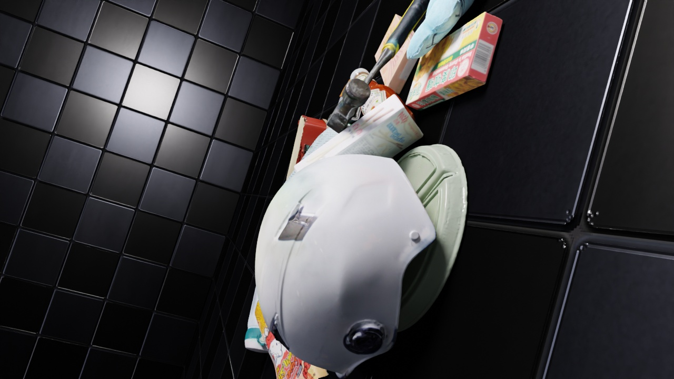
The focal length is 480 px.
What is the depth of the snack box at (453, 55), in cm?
59.3
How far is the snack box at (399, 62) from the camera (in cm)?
81.2
